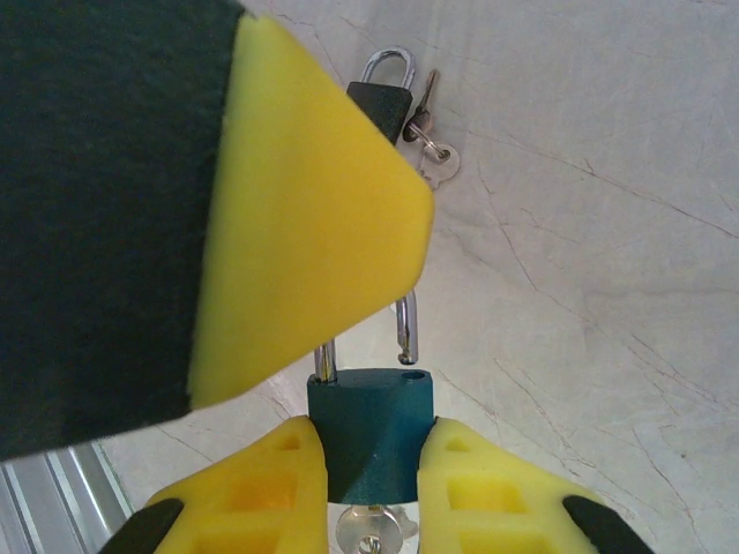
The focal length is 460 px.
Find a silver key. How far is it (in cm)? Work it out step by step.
Position in the image: (370, 533)
Endpoints: (336, 529), (402, 529)
Apparent size = 402 - 336 = 66 px
Physical size ≈ 1.3 cm
Distance from the camera = focal length × physical size / apparent size = 460 × 1.3 / 66 = 9.1 cm
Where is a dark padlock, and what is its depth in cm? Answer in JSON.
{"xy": [381, 105], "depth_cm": 20.5}
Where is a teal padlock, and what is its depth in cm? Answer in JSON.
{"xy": [372, 429], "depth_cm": 8.2}
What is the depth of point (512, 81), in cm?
19.8
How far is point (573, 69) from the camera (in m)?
0.189
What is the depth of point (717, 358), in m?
0.150
